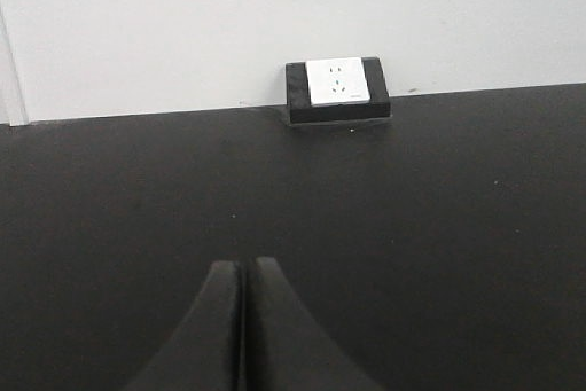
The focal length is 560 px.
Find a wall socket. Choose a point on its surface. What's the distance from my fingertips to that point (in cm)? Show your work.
Where the fingertips would meet: at (244, 296), depth ≈ 12.0 cm
Wall socket: at (338, 83), depth ≈ 83.7 cm
Forward = object depth − fingertip depth = 83.7 − 12.0 = 71.7 cm
Right of the fingertips ≈ 14.2 cm
Down from the fingertips ≈ -13.8 cm
Straight-line distance = √(forward² + right² + down²) = √(71.7² + 14.2² + (-13.8)²) = 74.4 cm
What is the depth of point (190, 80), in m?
0.891
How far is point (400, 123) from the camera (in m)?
0.798
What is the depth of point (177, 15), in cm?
84.6
